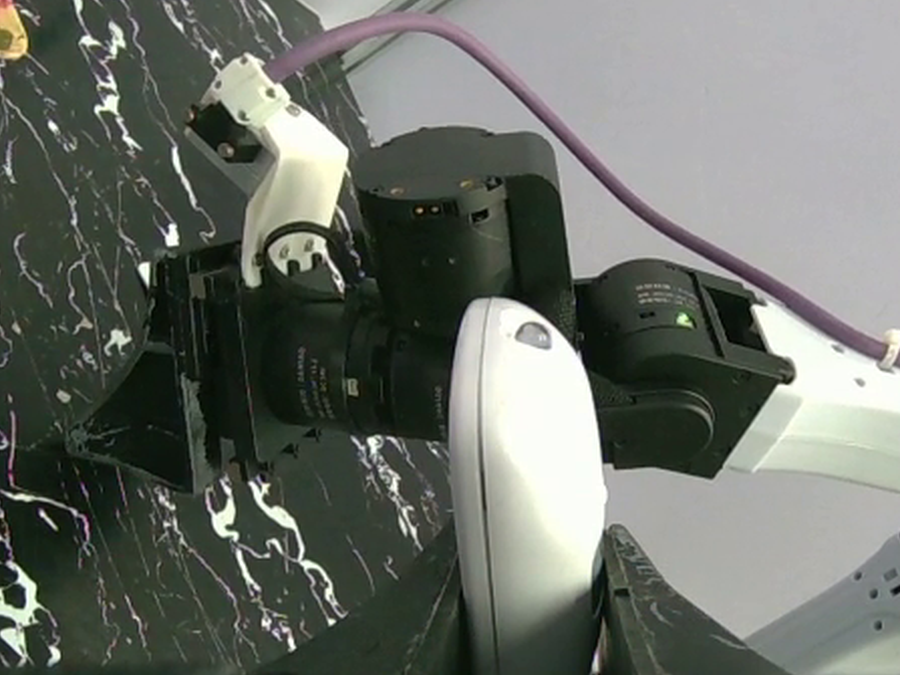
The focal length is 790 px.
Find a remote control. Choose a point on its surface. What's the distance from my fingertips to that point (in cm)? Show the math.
Where the fingertips would meet: at (536, 538), depth ~ 14.9 cm
Remote control: at (524, 410), depth ~ 9.7 cm
Forward = object depth - fingertip depth = 9.7 - 14.9 = -5.2 cm
Right of the fingertips ~ -0.1 cm
Down from the fingertips ~ -2.3 cm
Distance = sqrt(forward**2 + right**2 + down**2) = sqrt((-5.2)**2 + (-0.1)**2 + (-2.3)**2) = 5.7 cm
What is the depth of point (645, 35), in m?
0.831
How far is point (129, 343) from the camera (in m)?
0.417
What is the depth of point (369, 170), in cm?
25.1
